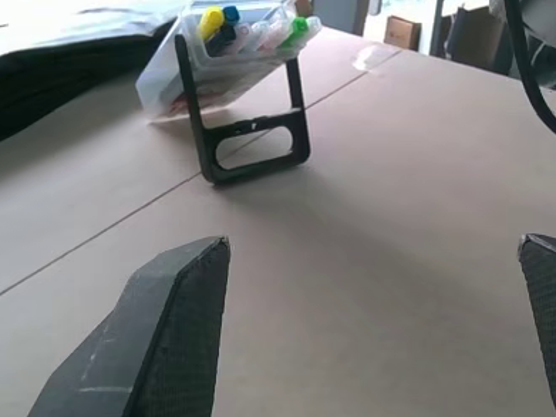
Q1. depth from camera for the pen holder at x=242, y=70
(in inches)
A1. 13.9

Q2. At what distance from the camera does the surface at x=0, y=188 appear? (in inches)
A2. 13.4

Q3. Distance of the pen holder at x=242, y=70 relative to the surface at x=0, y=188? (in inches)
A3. 6.3

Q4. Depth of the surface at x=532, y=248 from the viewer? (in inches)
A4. 3.8

